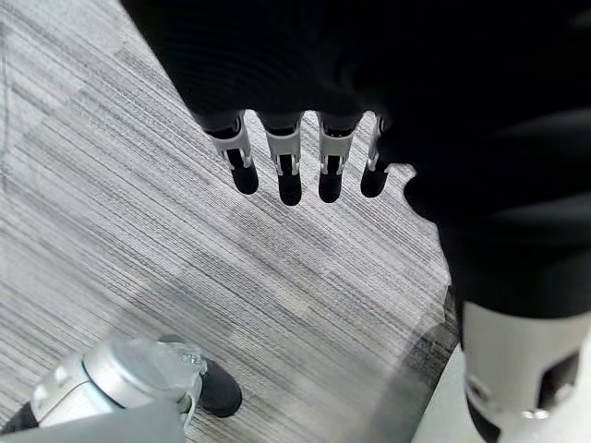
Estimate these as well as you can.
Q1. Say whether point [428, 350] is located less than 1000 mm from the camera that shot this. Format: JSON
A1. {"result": true}

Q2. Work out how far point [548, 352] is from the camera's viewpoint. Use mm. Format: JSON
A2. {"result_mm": 59}

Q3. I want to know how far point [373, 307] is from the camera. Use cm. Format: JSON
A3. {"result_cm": 60.0}

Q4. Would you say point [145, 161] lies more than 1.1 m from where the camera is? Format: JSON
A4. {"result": false}

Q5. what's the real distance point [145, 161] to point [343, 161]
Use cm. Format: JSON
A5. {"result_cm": 50.9}

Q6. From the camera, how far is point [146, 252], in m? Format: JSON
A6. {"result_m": 0.525}

